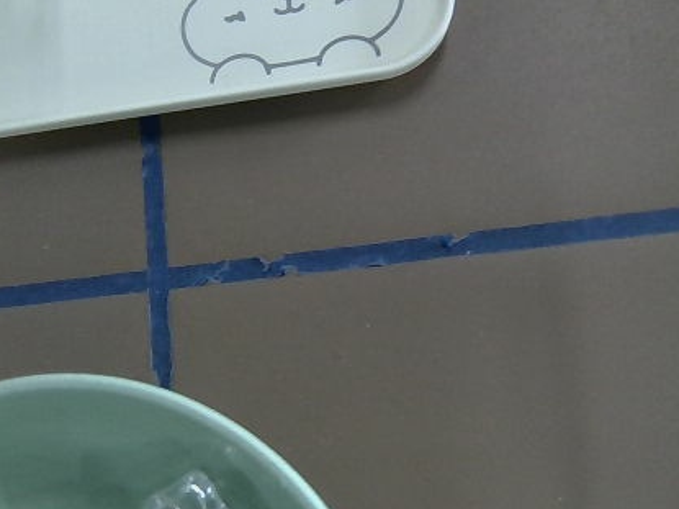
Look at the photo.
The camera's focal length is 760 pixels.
The distance from the camera to the spot at (87, 406) is 7.1 inches.
In camera coordinates, the spot at (41, 326) has a depth of 13.7 inches.
The estimated distance from the spot at (362, 195) to the spot at (148, 349) is 4.7 inches.
Along the camera's viewing axis, the spot at (509, 228) is 12.7 inches out.
